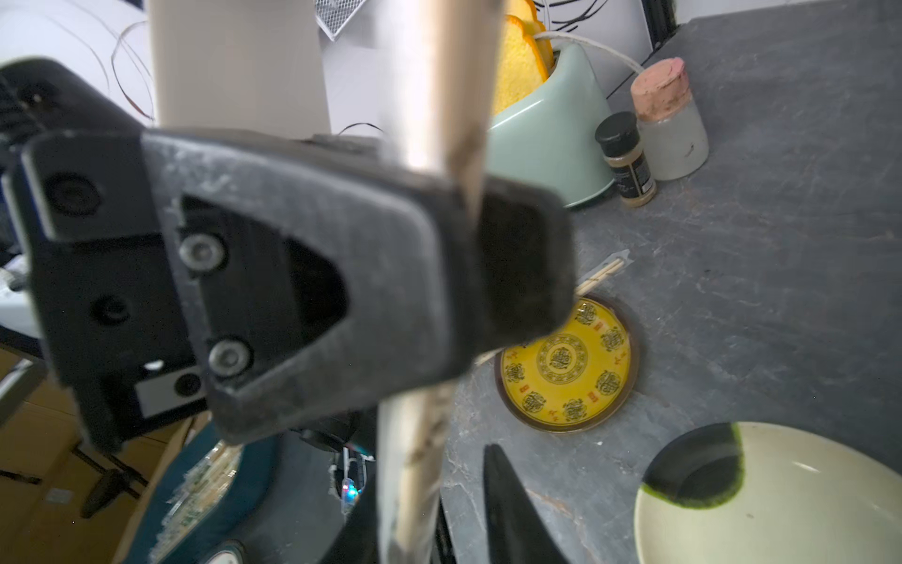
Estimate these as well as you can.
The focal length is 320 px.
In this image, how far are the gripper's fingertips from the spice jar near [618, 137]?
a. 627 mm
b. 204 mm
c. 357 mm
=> c
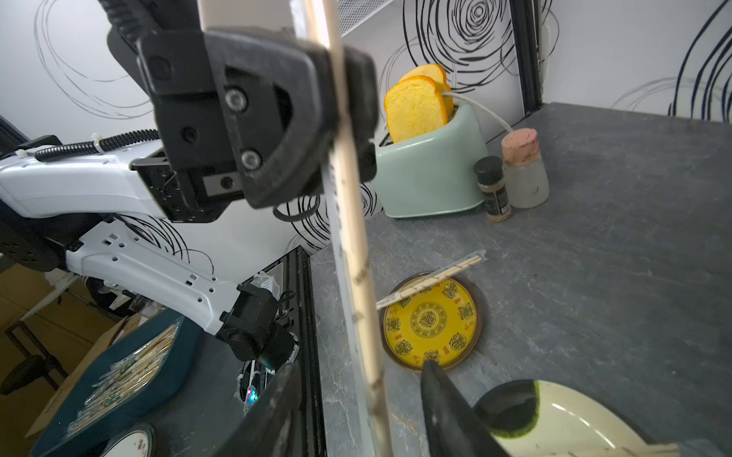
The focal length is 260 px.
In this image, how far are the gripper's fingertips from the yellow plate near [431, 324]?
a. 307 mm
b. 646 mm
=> a
